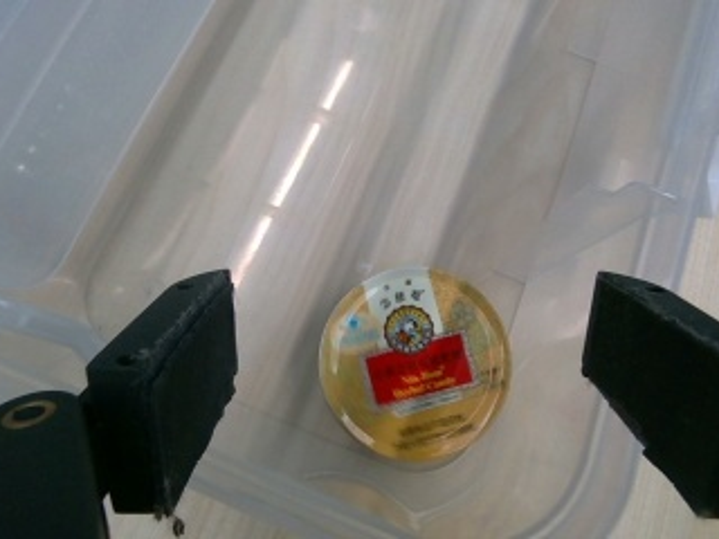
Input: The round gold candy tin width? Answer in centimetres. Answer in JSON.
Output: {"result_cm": 6.9}
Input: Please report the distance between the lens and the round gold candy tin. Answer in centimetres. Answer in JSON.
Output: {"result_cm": 17.7}
